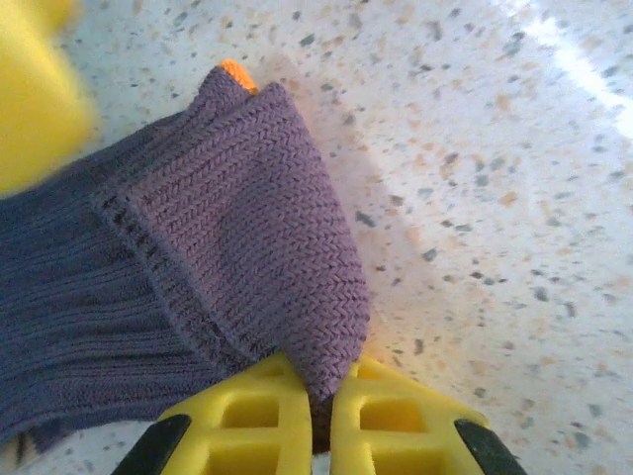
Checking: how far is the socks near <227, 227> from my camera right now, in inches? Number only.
3.5
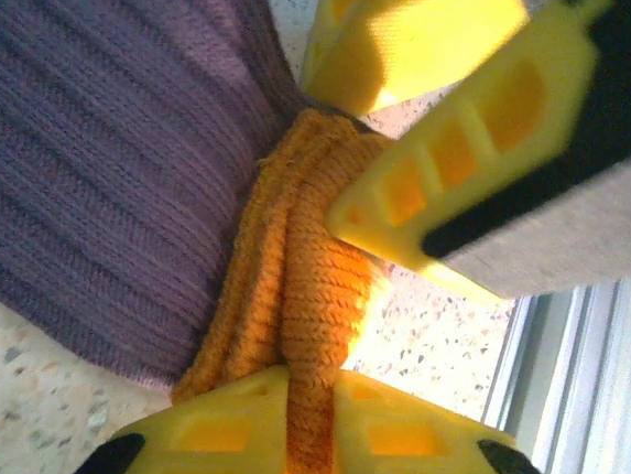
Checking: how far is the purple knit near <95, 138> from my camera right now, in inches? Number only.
3.2
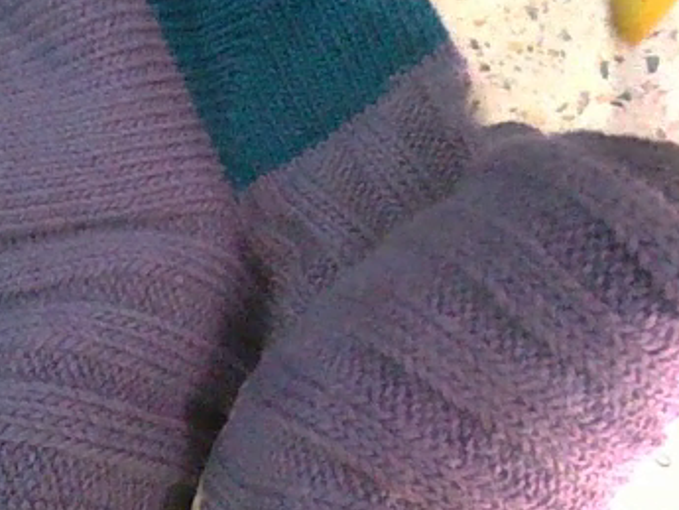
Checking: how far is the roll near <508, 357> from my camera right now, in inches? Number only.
2.7
